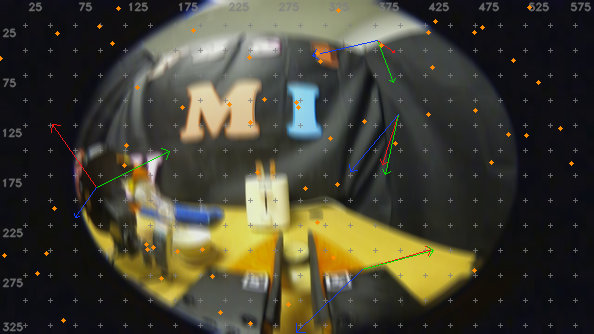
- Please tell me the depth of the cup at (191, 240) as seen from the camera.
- Around 8.8 inches.
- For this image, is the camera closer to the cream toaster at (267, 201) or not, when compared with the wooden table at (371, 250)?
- Nope.
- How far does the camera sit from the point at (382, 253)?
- Maybe 9.2 inches.
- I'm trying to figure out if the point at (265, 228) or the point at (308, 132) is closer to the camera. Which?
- Going with the point at (265, 228).
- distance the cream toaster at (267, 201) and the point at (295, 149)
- Roughly 15.1 inches.
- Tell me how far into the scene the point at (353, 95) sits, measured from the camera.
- Somewhere near 28.8 inches.
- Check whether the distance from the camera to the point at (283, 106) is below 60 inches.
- Yep.
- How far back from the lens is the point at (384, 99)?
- The point at (384, 99) sits about 28.5 inches away.
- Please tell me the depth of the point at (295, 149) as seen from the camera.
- Roughly 28.7 inches.
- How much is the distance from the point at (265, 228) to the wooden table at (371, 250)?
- Just about 12.4 inches.
